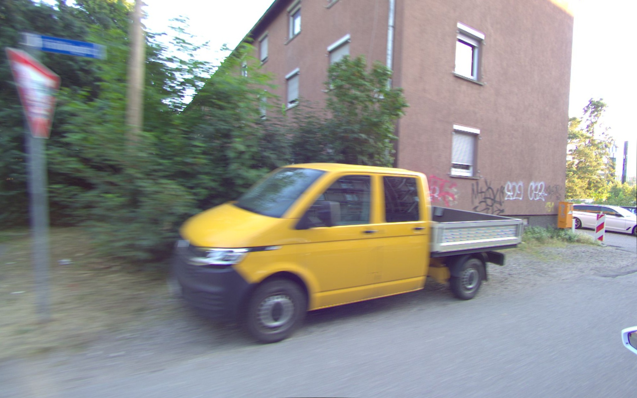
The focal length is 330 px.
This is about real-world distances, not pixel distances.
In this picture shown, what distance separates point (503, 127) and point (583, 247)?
4503 millimetres

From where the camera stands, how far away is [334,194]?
3.96 metres

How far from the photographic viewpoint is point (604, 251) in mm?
10144

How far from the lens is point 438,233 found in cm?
461

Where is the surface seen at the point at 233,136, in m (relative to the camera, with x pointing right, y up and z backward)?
(-1.58, 1.12, -5.88)

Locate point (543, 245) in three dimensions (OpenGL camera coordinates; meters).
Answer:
(7.14, -1.35, -10.49)

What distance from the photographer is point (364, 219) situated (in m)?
4.00

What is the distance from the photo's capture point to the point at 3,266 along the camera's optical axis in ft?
17.5

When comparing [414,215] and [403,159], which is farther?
[403,159]

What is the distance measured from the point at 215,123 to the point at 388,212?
11.4 ft

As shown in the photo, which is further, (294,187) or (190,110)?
(190,110)

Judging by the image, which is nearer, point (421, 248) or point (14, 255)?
point (421, 248)

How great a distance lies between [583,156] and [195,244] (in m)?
63.3

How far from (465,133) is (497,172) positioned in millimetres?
1979

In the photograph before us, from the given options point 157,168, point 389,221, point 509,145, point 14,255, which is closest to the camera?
point 389,221

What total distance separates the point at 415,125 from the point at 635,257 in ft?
24.5

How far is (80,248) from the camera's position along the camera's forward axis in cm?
642

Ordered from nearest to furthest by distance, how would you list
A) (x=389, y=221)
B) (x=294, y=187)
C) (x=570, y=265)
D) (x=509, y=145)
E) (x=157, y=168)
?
1. (x=294, y=187)
2. (x=389, y=221)
3. (x=157, y=168)
4. (x=570, y=265)
5. (x=509, y=145)

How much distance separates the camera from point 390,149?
315 inches

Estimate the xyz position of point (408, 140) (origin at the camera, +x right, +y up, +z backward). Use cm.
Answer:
(227, 152, -846)

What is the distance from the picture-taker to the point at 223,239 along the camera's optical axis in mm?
3245

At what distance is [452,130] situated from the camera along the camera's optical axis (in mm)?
9526

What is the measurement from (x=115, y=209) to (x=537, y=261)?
925 centimetres
